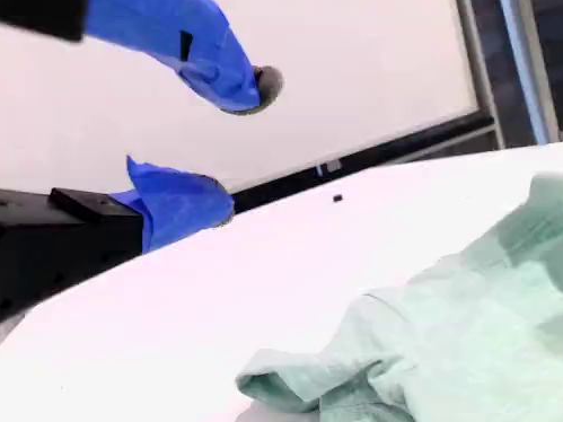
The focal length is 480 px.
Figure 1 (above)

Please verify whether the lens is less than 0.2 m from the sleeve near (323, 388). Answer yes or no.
yes
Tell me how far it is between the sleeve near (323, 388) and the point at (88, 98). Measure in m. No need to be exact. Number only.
0.73
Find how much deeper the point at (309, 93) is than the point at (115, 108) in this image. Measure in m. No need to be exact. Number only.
0.12
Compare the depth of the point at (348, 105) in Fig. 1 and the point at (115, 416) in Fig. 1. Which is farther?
point at (348, 105) in Fig. 1
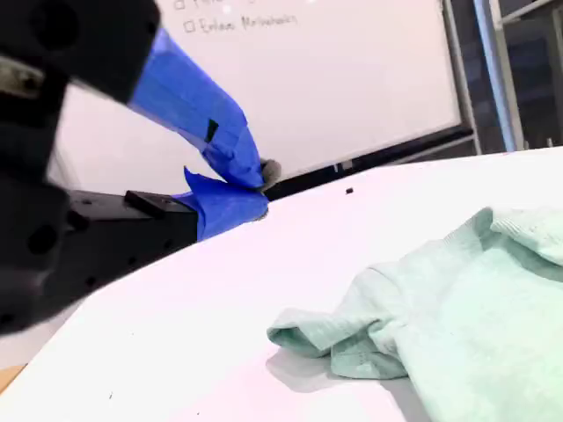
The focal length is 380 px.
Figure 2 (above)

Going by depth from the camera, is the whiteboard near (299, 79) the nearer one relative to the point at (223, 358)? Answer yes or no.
no
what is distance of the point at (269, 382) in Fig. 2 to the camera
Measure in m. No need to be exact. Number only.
0.17
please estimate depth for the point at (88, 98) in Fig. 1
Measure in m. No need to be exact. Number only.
0.77
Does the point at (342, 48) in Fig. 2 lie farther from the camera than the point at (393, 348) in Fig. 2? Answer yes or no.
yes
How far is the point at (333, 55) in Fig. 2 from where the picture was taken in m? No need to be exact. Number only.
0.89
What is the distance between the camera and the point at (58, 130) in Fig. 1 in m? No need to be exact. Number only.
0.76
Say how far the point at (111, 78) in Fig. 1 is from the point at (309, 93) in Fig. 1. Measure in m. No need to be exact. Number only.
0.35
